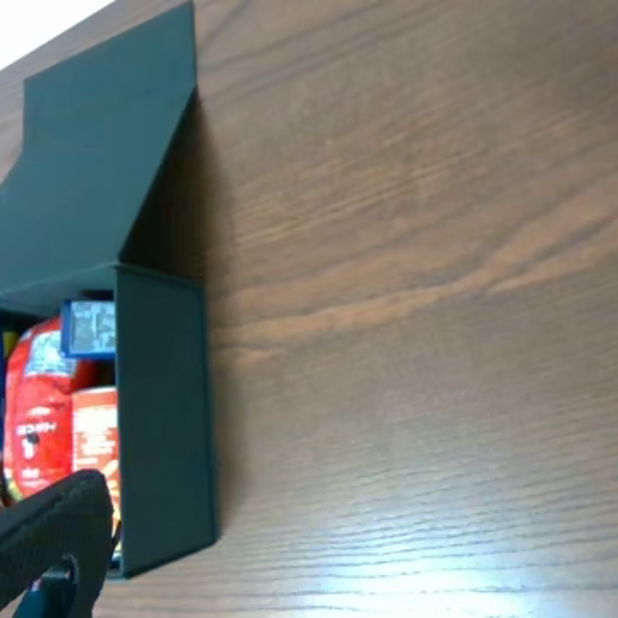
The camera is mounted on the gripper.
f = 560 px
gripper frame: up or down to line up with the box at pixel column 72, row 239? Shift down.
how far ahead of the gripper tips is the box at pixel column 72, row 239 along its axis 0.282 m from the fingertips.
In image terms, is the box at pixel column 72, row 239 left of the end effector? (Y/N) Y.
